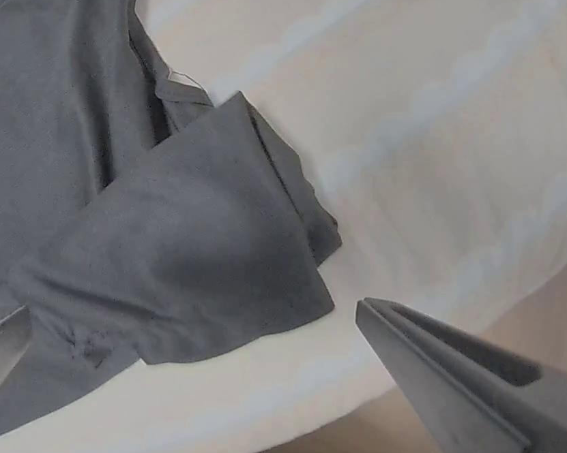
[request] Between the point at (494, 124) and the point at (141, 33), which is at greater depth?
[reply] the point at (141, 33)
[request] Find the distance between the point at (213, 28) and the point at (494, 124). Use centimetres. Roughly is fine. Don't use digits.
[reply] seventeen centimetres
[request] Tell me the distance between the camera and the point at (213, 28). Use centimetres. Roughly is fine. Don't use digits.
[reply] nineteen centimetres
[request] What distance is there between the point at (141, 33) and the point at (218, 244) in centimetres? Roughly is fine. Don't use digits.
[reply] fifteen centimetres
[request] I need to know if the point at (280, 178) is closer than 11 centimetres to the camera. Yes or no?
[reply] no
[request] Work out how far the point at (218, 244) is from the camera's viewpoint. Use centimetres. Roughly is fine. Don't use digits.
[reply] seventeen centimetres
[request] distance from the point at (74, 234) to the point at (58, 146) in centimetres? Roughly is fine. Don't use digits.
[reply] six centimetres
